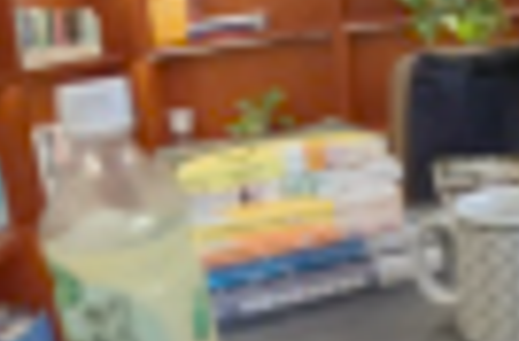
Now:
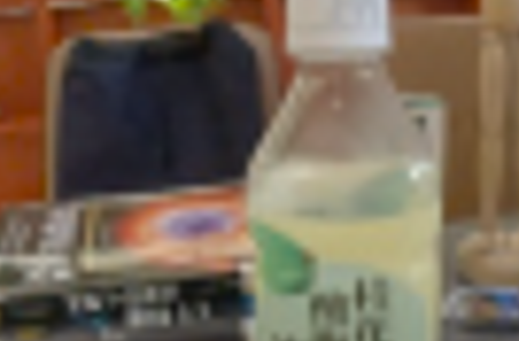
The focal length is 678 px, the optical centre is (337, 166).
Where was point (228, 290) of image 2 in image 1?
out of view
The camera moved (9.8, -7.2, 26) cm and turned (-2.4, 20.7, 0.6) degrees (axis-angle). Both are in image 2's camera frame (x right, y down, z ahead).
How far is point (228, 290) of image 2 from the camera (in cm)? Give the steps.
In image 1: out of view, so can't triangulate
Estimated depth ~ 40.1 cm
